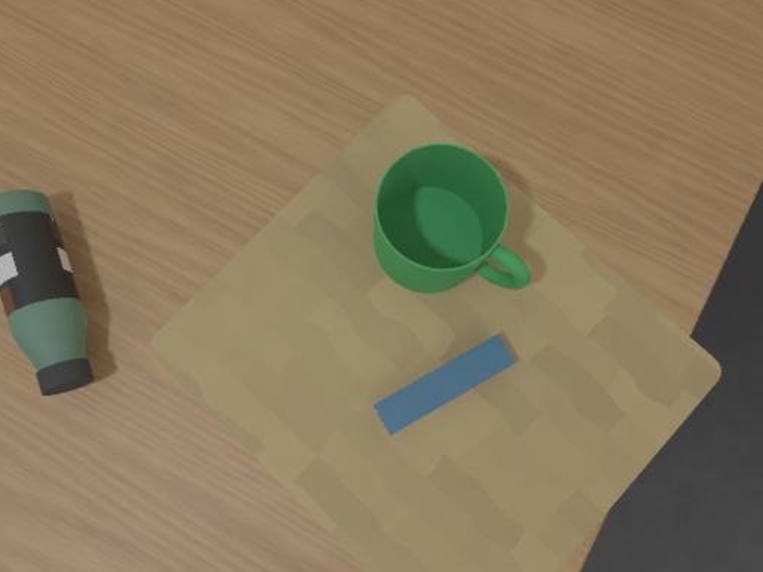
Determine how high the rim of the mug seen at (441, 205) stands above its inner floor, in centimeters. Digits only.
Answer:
6.2
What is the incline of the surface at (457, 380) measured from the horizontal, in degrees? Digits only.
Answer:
0
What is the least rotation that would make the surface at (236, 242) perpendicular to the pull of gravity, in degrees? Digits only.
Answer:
1
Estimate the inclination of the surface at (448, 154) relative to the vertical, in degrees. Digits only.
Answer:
0
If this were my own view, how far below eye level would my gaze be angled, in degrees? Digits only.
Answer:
78
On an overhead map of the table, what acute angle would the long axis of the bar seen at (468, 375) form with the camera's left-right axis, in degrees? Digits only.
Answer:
30
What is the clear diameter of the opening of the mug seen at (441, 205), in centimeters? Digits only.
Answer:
7.3
